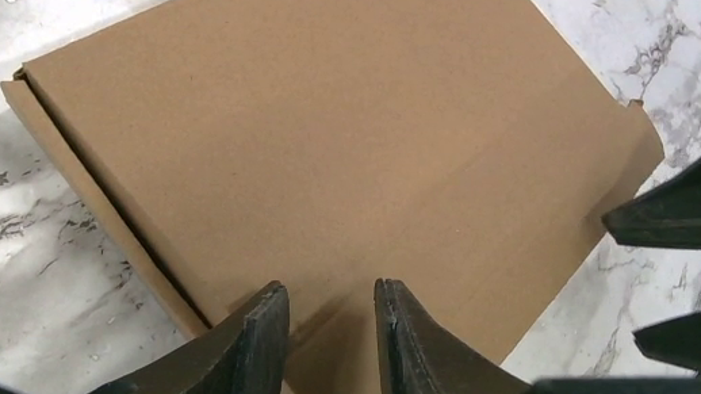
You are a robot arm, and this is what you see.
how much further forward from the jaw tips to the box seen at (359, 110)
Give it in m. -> 0.065 m.
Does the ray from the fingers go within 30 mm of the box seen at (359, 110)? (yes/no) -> Yes.
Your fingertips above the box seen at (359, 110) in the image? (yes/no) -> No.
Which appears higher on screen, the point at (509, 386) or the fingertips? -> The fingertips.
